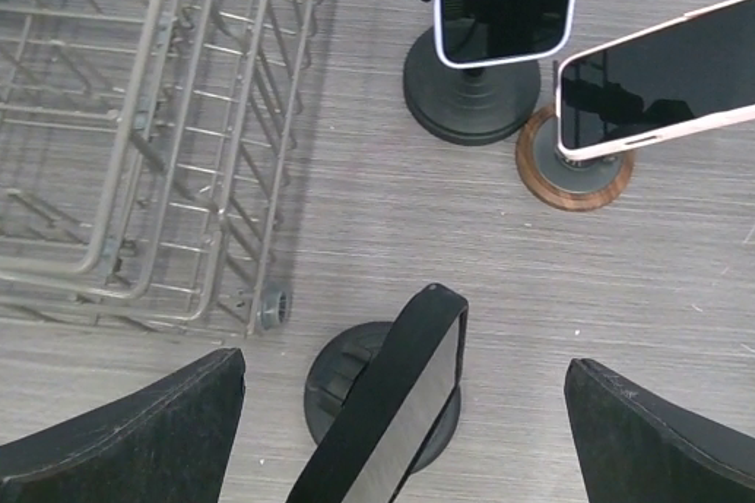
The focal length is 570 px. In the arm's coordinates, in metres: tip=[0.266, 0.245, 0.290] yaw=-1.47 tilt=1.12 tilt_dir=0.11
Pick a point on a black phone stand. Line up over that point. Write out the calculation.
Black phone stand: at (338, 367)
Where the gripper would land: (401, 374)
Error right in the image ≈ -0.056 m
Error up in the image ≈ 0.036 m
Image right, in the arm's axes = (cos(yaw), sin(yaw)) = (cos(-1.47), sin(-1.47)) = (0.101, -0.995)
Image up, in the arm's axes = (-sin(yaw), cos(yaw)) = (0.995, 0.101)
Move = error right · image right + error up · image up = -0.056 · (0.101, -0.995) + 0.036 · (0.995, 0.101) = (0.030, 0.059) m
New position = tip + move = (0.266, 0.245) + (0.030, 0.059) = (0.296, 0.304) m
Length of the move = √(0.030² + 0.059²) = 0.066 m
Already lined up (within 0.02 m)? 0.066 ≥ 0.02, so no
